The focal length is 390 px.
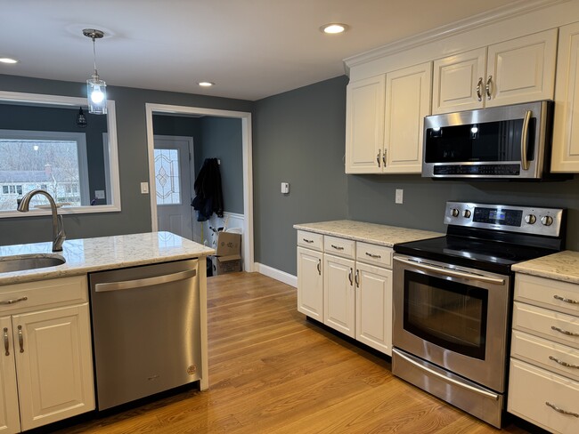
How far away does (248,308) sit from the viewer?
4.02 m

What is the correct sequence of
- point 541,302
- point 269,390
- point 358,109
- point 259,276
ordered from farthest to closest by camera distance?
point 259,276 > point 358,109 > point 269,390 > point 541,302

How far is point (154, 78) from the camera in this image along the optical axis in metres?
3.97

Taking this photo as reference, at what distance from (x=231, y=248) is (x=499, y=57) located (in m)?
4.01

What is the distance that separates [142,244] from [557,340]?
2412mm

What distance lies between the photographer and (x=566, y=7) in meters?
2.03

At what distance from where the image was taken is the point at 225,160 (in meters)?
6.26

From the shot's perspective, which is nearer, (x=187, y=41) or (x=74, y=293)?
(x=74, y=293)

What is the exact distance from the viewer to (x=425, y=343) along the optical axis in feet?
8.06

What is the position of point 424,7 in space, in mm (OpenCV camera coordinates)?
(773, -1202, 2264)

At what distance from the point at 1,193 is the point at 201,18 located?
473 cm

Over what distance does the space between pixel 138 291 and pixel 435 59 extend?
2.40 metres

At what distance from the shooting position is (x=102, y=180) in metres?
6.04

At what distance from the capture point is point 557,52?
2.07 metres

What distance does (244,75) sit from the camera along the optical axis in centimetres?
381

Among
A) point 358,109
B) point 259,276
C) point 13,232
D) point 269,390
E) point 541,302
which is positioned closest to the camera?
point 541,302

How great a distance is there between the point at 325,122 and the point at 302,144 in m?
0.45

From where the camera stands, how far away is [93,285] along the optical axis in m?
2.07

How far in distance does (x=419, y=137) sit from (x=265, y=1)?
1383mm

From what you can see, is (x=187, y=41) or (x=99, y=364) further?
(x=187, y=41)

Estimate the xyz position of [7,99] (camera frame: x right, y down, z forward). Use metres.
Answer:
(-2.72, -1.14, 3.82)

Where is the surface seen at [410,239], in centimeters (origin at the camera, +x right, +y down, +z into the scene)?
(84, 16, 275)

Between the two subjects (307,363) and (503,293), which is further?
(307,363)
